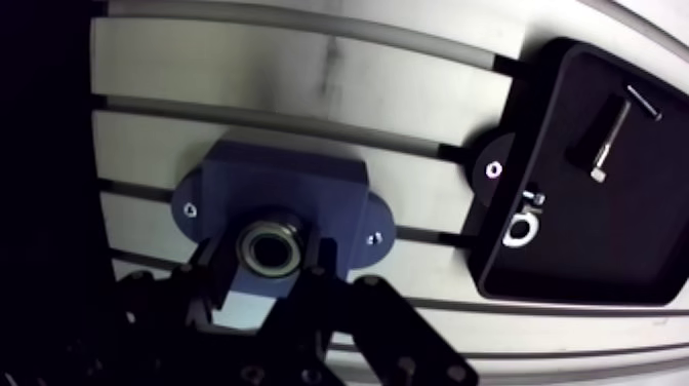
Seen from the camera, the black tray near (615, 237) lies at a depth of 213 millimeters.
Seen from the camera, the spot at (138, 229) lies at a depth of 213 millimeters.
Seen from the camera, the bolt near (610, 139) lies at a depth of 168 millimeters.
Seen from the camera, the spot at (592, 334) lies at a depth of 266 millimeters.
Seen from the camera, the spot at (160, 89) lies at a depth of 173 millimeters.
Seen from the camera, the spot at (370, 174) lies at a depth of 198 millimeters.
